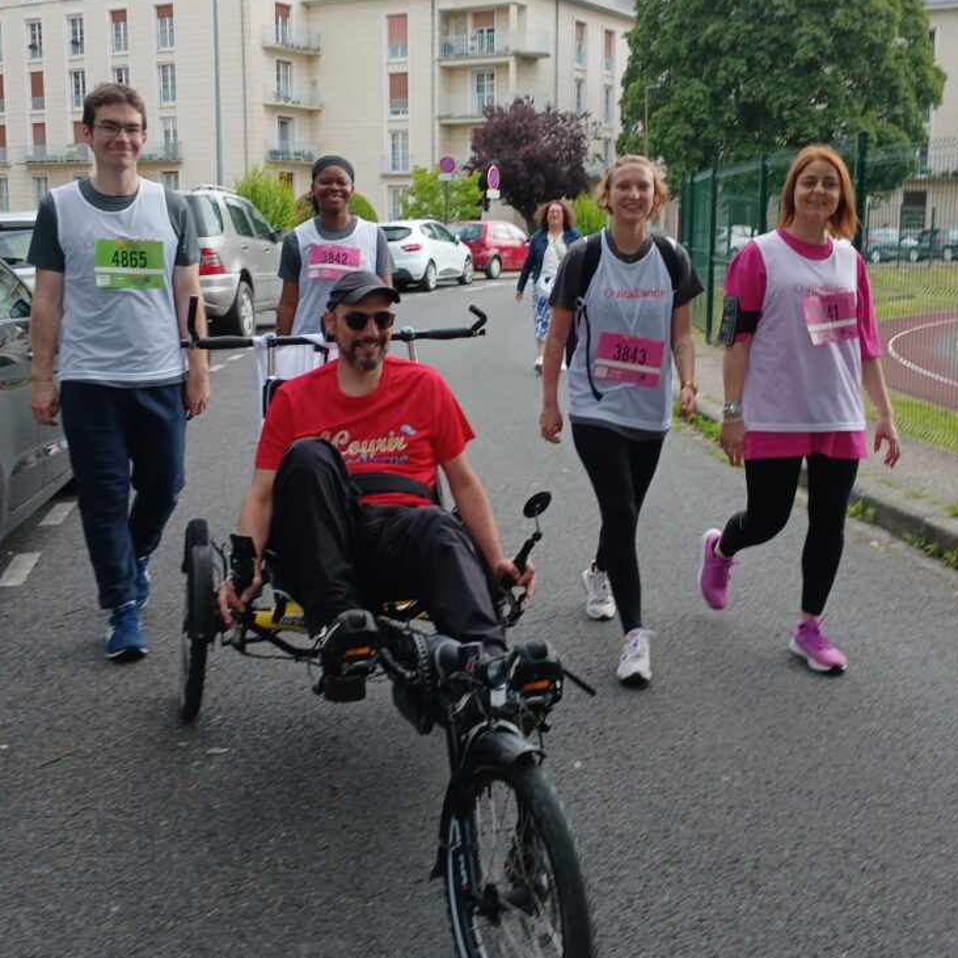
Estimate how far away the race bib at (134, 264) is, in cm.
399.0
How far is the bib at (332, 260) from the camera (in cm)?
530.0
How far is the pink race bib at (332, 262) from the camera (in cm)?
530.0
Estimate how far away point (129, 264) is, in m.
3.983
